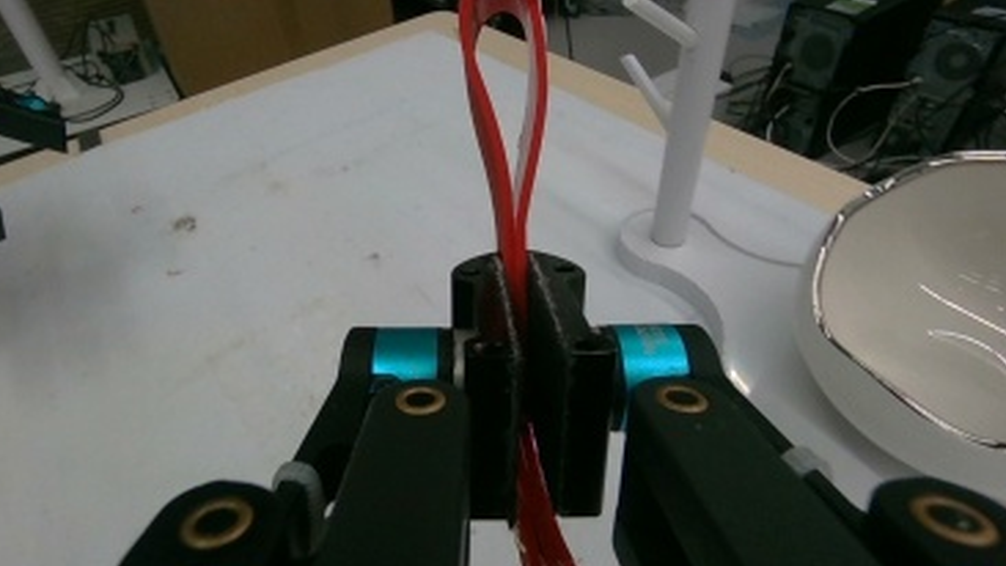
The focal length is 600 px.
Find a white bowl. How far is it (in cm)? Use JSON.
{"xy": [913, 331], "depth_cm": 27.6}
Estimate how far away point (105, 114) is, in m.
1.878
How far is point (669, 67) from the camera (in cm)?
199.7
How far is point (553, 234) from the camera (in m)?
0.390
